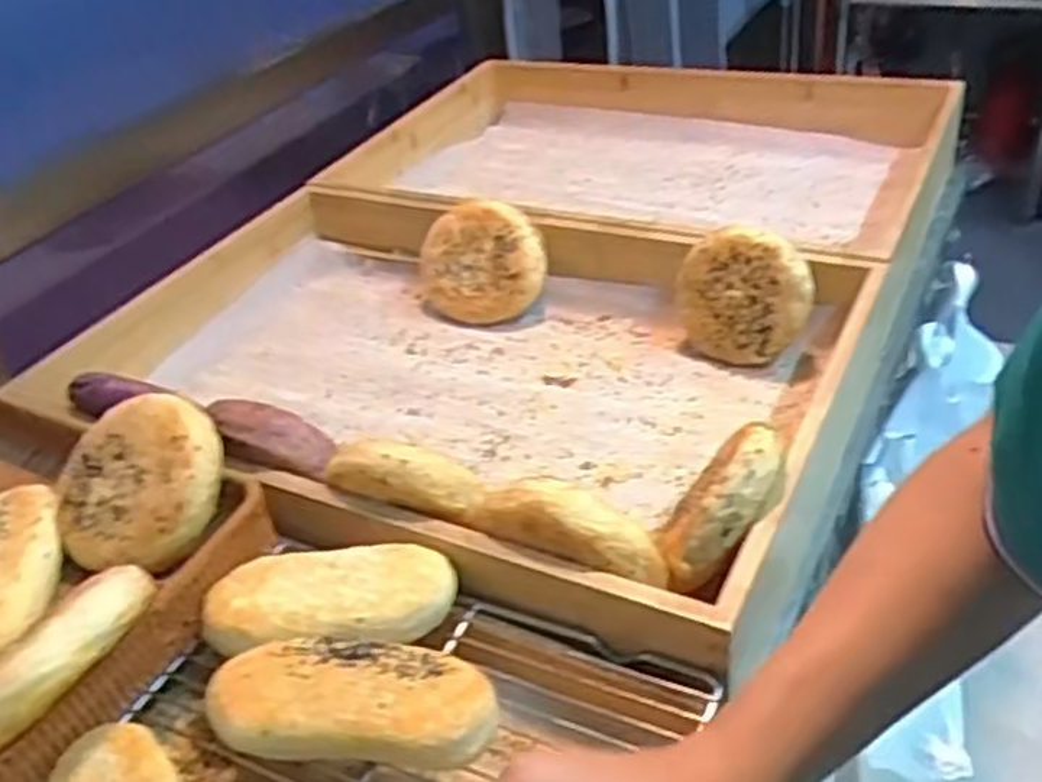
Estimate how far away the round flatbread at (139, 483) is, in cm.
61.1
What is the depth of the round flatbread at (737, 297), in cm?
77.0
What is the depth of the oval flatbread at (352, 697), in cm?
49.8
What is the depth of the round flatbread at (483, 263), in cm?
90.8
